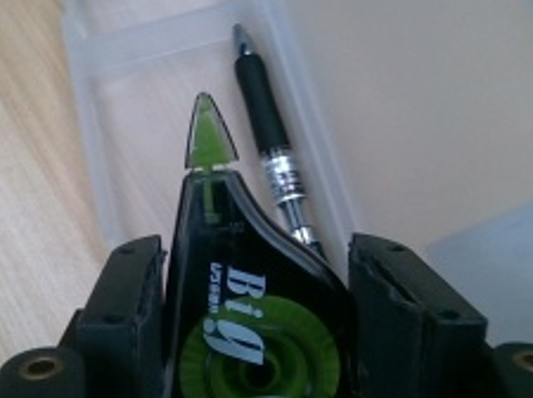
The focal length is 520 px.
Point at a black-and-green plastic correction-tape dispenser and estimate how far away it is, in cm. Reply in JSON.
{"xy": [249, 347], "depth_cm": 8.7}
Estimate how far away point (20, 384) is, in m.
0.063
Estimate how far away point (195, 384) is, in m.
0.086
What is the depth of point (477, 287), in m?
0.168
